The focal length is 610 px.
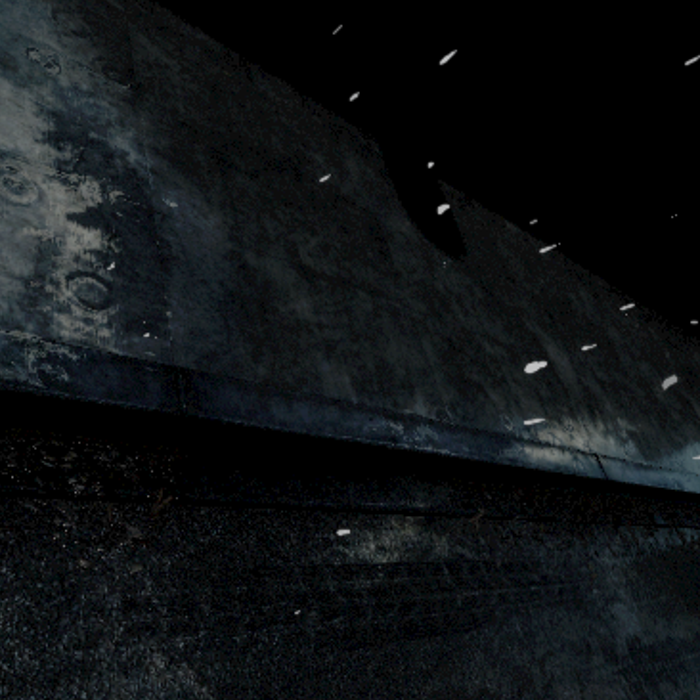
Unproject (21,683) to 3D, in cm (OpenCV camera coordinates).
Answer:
(-133, 136, 238)

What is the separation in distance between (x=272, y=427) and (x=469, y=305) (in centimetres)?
364

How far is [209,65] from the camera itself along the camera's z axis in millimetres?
5954

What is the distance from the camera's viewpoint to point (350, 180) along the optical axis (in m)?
6.56

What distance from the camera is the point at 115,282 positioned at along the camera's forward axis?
3.65 metres

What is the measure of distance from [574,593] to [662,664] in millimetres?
1366

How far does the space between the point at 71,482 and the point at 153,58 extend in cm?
387

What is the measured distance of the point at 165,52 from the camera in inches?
219

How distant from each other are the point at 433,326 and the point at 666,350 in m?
7.78

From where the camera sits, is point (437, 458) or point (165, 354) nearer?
point (165, 354)

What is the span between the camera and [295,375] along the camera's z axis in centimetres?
419

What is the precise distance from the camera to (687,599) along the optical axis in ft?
22.3

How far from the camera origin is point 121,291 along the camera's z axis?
364 centimetres

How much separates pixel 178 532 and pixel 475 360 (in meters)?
3.70

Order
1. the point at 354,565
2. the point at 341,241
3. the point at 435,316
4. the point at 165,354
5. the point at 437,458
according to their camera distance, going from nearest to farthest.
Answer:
the point at 165,354 → the point at 354,565 → the point at 437,458 → the point at 341,241 → the point at 435,316

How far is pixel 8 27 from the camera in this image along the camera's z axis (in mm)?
4390

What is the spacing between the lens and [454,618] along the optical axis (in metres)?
4.17

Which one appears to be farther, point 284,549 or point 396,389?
point 396,389

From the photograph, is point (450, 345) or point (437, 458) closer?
point (437, 458)

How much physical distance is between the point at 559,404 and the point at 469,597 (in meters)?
3.12

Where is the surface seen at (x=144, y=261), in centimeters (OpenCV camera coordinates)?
(-126, -53, 391)

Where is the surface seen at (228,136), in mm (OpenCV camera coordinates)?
(-1011, -1758, 5447)

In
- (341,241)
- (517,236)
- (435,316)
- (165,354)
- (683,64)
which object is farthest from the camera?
(517,236)
